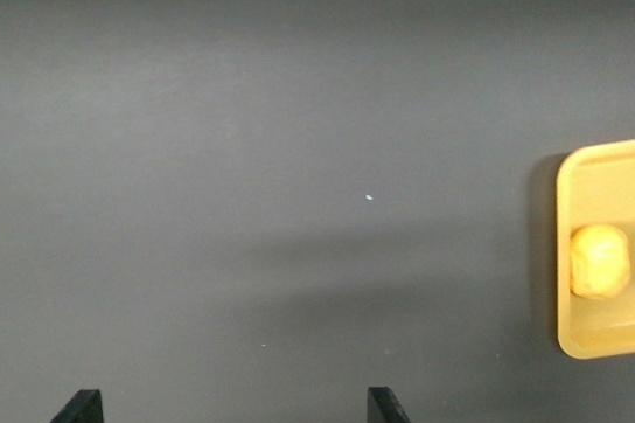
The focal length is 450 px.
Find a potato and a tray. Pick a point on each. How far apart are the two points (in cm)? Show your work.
Potato: pixel (599, 261), depth ~ 52.0 cm
Tray: pixel (588, 177), depth ~ 54.7 cm
Difference across the image ~ 10.2 cm
Depth difference = 54.7 - 52.0 = 2.7 cm
Straight-line distance = sqrt(difference across the image**2 + depth difference**2) = sqrt(10.2**2 + 2.7**2) = 10.6 cm
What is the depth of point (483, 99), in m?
0.528
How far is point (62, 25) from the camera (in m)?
0.498
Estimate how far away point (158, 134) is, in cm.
52.5
